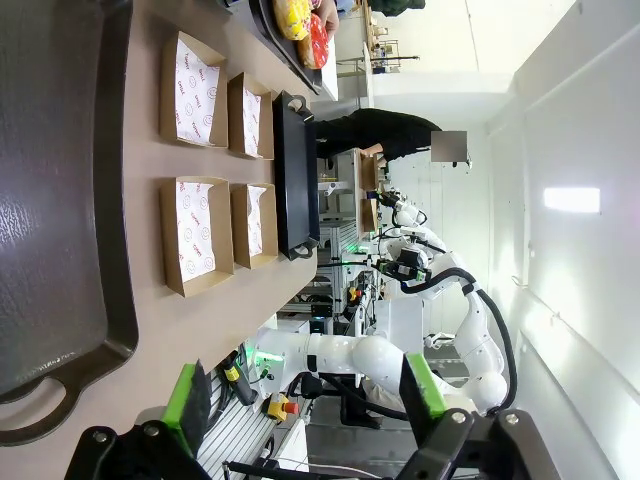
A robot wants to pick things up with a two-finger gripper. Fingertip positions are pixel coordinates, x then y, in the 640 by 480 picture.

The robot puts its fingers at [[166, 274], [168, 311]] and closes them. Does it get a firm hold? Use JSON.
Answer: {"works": false, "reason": "finger_hits_object"}

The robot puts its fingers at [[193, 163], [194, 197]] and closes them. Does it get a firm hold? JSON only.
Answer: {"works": true}

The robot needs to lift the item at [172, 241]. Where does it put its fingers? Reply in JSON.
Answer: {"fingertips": [[190, 269], [192, 302]]}

